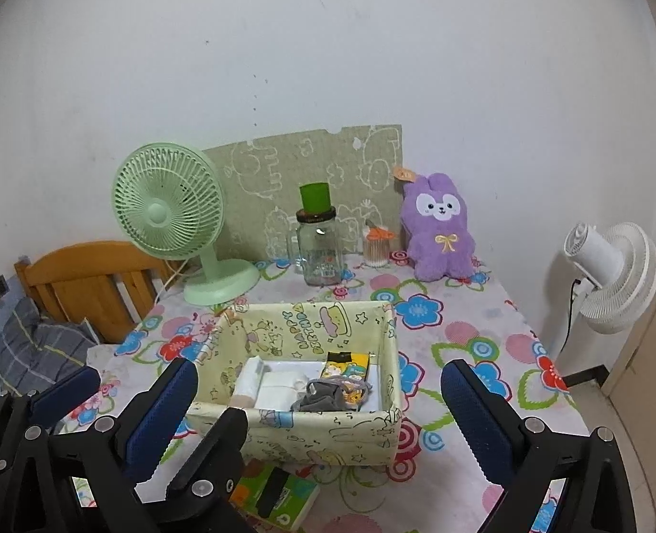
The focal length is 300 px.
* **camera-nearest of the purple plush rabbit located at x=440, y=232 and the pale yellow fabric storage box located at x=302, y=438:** pale yellow fabric storage box
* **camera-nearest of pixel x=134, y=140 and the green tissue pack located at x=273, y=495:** green tissue pack located at x=273, y=495
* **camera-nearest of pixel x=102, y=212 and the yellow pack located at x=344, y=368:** yellow pack located at x=344, y=368
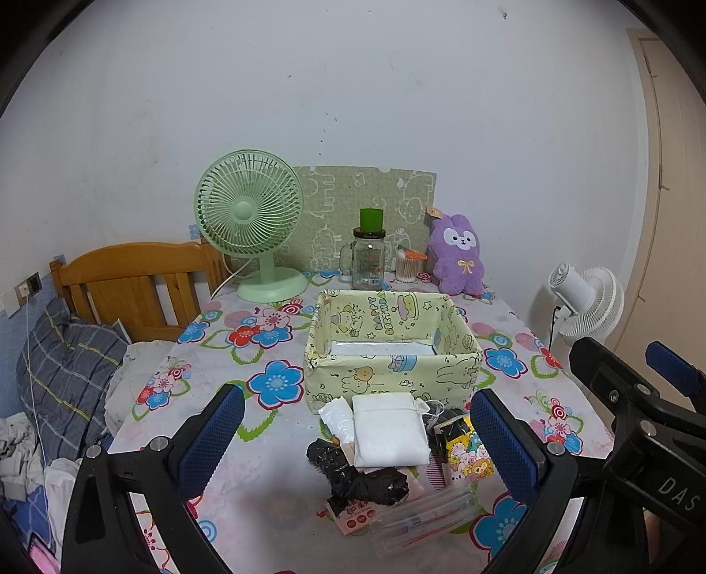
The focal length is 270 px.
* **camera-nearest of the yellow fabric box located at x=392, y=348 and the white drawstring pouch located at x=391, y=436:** white drawstring pouch
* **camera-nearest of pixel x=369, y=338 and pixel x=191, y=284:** pixel x=369, y=338
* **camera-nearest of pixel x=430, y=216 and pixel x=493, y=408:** pixel x=493, y=408
